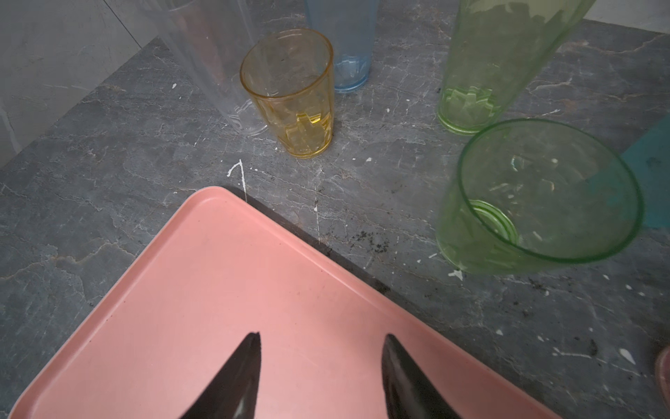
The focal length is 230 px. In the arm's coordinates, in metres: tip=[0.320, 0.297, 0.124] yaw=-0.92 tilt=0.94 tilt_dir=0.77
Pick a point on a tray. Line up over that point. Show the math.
Tray: pixel (224, 278)
Where the gripper would land: (338, 339)
Error right in the picture ~ -0.109 m
Error up in the picture ~ 0.049 m
Picture right, in the arm's axes = (cos(yaw), sin(yaw)) = (cos(-0.92), sin(-0.92)) = (0.606, -0.796)
Picture up, in the arm's axes = (-sin(yaw), cos(yaw)) = (0.796, 0.606)
Move = error right * picture right + error up * picture up = -0.109 * (0.606, -0.796) + 0.049 * (0.796, 0.606) = (-0.027, 0.116) m
Goal = tip + move = (0.320, 0.297) + (-0.027, 0.116) = (0.293, 0.413) m
Length of the move = sqrt((-0.027)**2 + 0.116**2) = 0.119 m
Lined up before the move (within 0.02 m)? 0.119 >= 0.02, so no
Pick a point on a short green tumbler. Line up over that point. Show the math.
Short green tumbler: pixel (555, 204)
Where the gripper would land: (338, 339)
Error right in the picture ~ 0.153 m
Error up in the picture ~ 0.076 m
Picture right, in the arm's axes = (cos(yaw), sin(yaw)) = (cos(-0.92), sin(-0.92)) = (0.606, -0.796)
Picture up, in the arm's axes = (-sin(yaw), cos(yaw)) = (0.796, 0.606)
Move = error right * picture right + error up * picture up = 0.153 * (0.606, -0.796) + 0.076 * (0.796, 0.606) = (0.153, -0.076) m
Goal = tip + move = (0.320, 0.297) + (0.153, -0.076) = (0.473, 0.221) m
Length of the move = sqrt(0.153**2 + (-0.076)**2) = 0.171 m
Lined up before the move (within 0.02 m)? 0.171 >= 0.02, so no
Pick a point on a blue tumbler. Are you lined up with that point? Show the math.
Blue tumbler: pixel (345, 19)
Where the gripper would land: (338, 339)
Error right in the picture ~ 0.024 m
Error up in the picture ~ 0.258 m
Picture right, in the arm's axes = (cos(yaw), sin(yaw)) = (cos(-0.92), sin(-0.92)) = (0.606, -0.796)
Picture up, in the arm's axes = (-sin(yaw), cos(yaw)) = (0.796, 0.606)
Move = error right * picture right + error up * picture up = 0.024 * (0.606, -0.796) + 0.258 * (0.796, 0.606) = (0.220, 0.137) m
Goal = tip + move = (0.320, 0.297) + (0.220, 0.137) = (0.540, 0.434) m
Length of the move = sqrt(0.220**2 + 0.137**2) = 0.259 m
Lined up (within 0.02 m)? 0.259 >= 0.02, so no
